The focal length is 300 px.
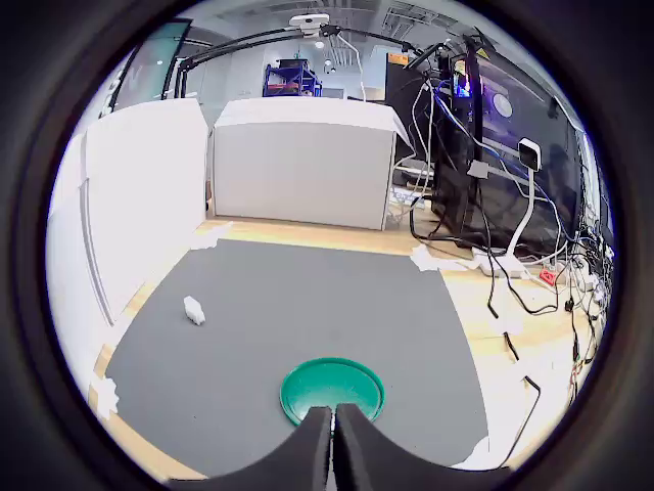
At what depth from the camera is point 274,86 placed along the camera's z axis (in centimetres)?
339.7

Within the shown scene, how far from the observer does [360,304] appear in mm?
331

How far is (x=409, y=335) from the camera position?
0.286m

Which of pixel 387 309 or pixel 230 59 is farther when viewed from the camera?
pixel 230 59

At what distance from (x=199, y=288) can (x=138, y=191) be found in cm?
16.4

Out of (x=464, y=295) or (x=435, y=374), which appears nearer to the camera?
(x=435, y=374)

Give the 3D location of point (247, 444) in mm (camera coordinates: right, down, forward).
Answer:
(-63, 146, 157)

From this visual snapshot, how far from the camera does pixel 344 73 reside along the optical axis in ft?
14.376

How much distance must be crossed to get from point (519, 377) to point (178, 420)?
0.343 meters

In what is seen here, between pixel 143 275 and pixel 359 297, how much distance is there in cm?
30.4

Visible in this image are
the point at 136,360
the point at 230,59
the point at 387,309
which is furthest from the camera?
the point at 230,59

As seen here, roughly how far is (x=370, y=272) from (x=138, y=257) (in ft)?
1.089

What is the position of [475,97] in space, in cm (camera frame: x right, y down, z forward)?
(26.1, -28.0, 35.6)

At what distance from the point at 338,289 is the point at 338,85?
532.4 cm

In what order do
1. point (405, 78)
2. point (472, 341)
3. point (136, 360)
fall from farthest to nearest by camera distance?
1. point (405, 78)
2. point (472, 341)
3. point (136, 360)

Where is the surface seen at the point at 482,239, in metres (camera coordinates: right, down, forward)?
(0.289, -0.026, 0.474)

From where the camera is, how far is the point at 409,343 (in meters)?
0.274

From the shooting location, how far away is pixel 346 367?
241mm

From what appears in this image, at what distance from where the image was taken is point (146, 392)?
0.170 m

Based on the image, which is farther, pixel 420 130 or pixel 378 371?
pixel 420 130

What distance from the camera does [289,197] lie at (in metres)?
0.517

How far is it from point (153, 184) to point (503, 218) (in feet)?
2.003

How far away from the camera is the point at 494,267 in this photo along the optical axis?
40.3 cm
